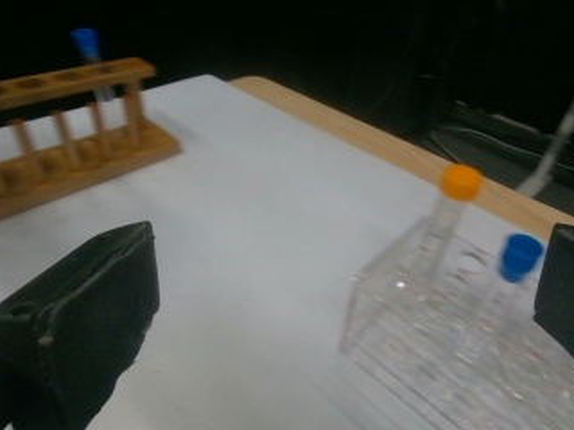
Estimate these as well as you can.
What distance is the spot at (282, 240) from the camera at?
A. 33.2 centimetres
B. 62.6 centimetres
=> A.
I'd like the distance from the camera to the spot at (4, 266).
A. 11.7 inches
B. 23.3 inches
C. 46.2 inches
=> A.
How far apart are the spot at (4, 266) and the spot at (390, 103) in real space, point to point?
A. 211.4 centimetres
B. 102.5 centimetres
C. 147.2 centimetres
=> C.
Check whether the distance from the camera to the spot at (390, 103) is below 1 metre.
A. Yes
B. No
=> B.
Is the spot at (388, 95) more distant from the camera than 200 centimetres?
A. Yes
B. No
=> B.
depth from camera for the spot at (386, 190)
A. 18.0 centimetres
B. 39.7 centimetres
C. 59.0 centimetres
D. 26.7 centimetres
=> B.
